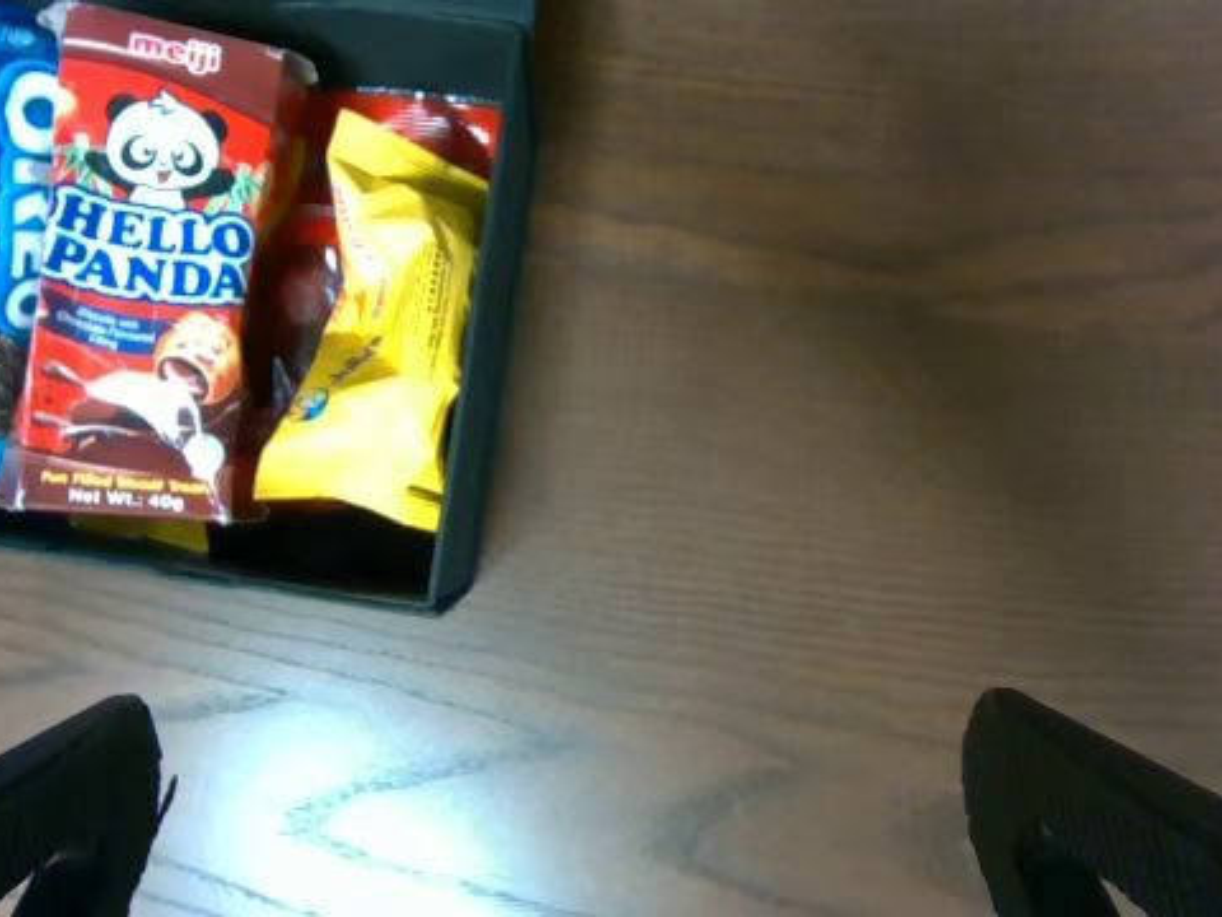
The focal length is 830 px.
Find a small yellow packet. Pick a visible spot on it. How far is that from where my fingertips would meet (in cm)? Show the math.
Where the fingertips would meet: pixel (545, 758), depth ~ 9.5 cm
Small yellow packet: pixel (355, 449), depth ~ 23.3 cm
Forward = object depth - fingertip depth = 23.3 - 9.5 = 13.8 cm
Right of the fingertips ~ -5.4 cm
Down from the fingertips ~ -3.6 cm
Distance = sqrt(forward**2 + right**2 + down**2) = sqrt(13.8**2 + (-5.4)**2 + (-3.6)**2) = 15.2 cm
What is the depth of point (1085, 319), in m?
0.314
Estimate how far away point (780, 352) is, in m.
0.317
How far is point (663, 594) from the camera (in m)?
0.313
